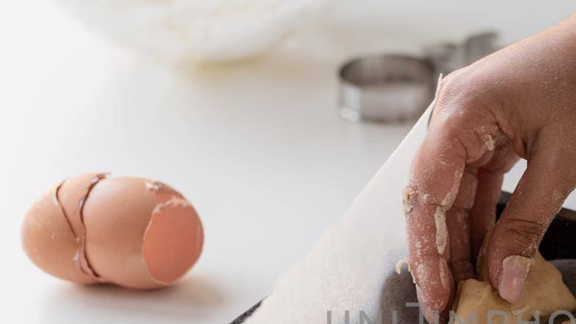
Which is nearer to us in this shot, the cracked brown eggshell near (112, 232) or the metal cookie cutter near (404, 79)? the cracked brown eggshell
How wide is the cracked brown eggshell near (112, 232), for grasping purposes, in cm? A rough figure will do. 4 cm
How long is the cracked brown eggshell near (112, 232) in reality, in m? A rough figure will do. 0.06 m
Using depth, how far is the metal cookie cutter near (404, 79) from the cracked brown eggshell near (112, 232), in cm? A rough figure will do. 20 cm
